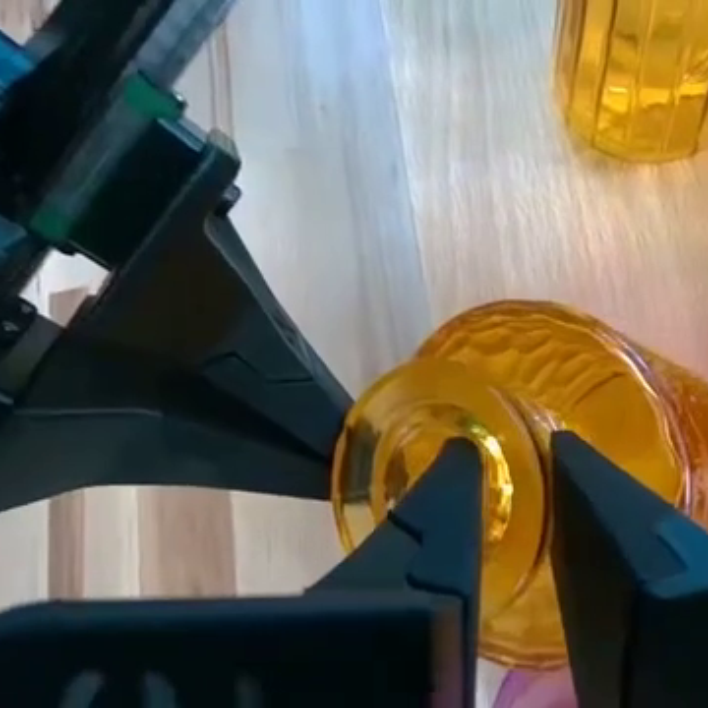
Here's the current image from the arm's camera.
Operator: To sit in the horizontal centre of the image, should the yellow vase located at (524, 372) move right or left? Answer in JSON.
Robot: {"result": "left"}
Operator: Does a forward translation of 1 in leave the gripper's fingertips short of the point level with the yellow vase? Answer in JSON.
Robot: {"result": false}
